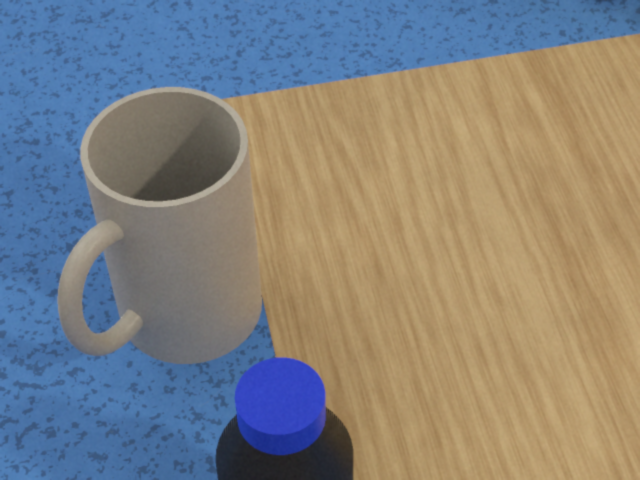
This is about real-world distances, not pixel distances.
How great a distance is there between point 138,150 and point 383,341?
145mm

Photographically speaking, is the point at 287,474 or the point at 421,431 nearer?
the point at 287,474

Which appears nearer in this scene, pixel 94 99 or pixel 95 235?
pixel 95 235

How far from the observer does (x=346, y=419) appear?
535 millimetres

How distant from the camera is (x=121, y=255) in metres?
0.504

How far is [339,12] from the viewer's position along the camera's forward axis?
71.7 centimetres

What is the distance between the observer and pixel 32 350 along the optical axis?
0.562 metres

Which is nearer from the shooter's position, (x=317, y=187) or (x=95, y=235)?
(x=95, y=235)

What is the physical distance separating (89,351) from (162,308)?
0.037 m

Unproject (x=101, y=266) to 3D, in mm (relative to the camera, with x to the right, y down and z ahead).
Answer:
(-109, 13, 594)

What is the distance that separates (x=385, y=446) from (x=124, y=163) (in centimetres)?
17.2

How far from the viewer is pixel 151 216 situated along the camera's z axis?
47.5cm

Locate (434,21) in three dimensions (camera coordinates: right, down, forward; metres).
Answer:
(0.069, -0.131, 0.711)

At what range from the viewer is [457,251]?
1.956 ft

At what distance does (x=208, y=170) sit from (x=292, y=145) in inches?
4.20

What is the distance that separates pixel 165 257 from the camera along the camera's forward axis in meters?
0.495

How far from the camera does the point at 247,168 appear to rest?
1.626ft
